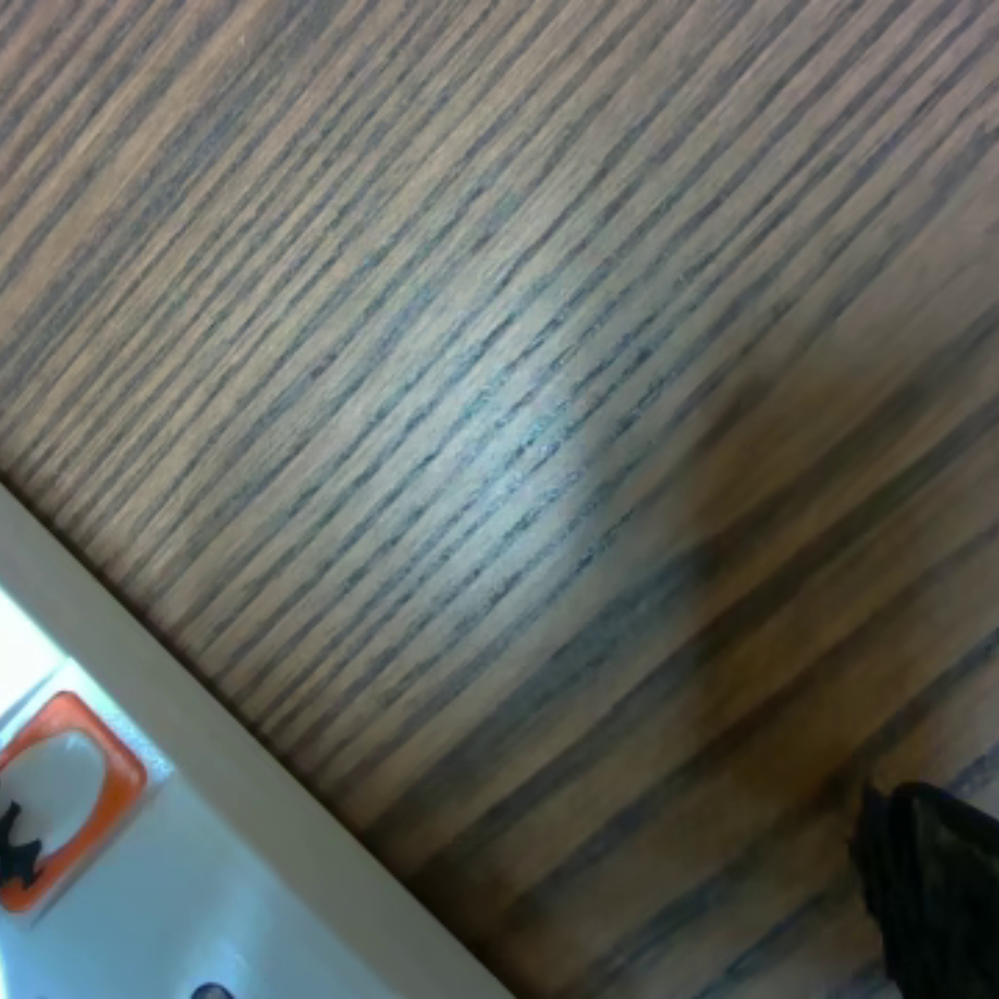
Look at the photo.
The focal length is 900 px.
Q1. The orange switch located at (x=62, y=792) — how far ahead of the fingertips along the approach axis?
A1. 1.0 cm

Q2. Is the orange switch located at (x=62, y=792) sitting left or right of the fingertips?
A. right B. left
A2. B.

